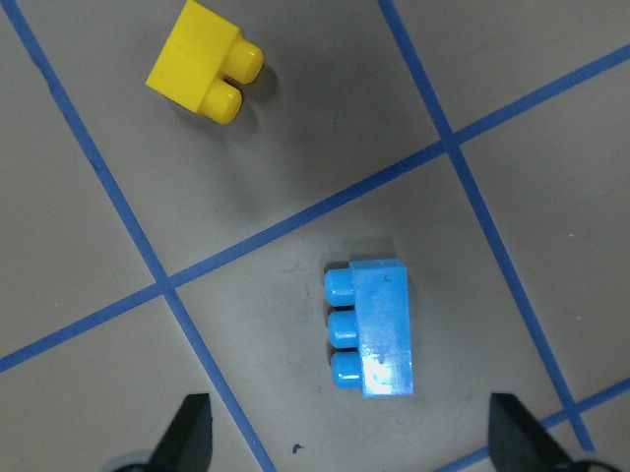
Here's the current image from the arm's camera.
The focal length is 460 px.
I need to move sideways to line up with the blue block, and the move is 25 mm to the right.
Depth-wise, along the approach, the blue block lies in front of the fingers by 163 mm.
